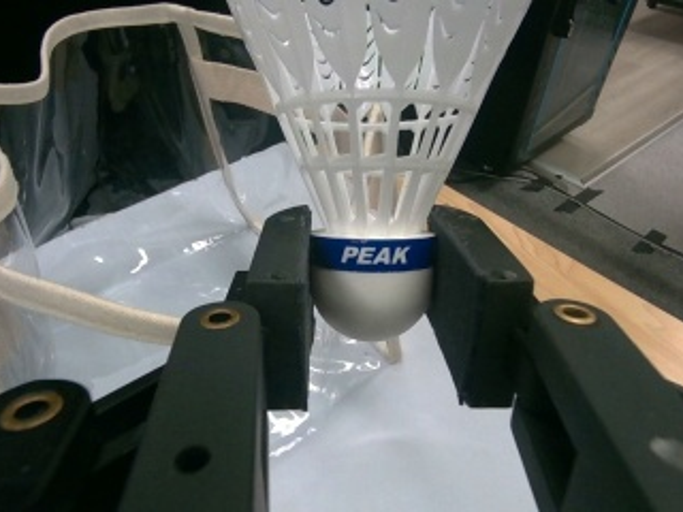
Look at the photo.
nearer the camera? the point at (x=342, y=348) or the point at (x=1, y=188)

The point at (x=1, y=188).

how far away is the point at (x=496, y=146) from the point at (x=342, y=348)
Use cm.

138.5 centimeters.

depth from camera for the point at (x=436, y=276)
Use cm.

9.8 centimeters.

